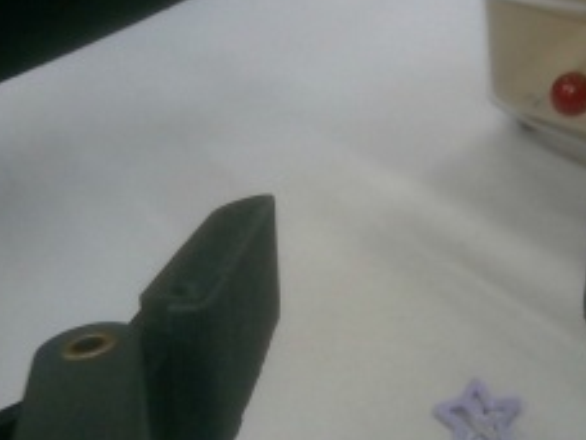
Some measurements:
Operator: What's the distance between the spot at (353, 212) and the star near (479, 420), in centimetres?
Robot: around 12cm
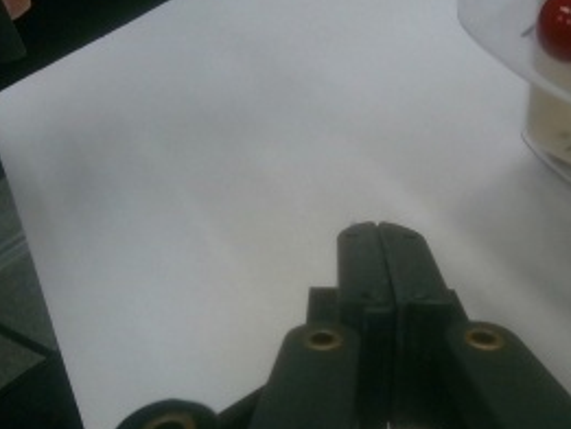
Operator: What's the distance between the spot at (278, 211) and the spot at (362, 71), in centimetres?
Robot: around 13cm
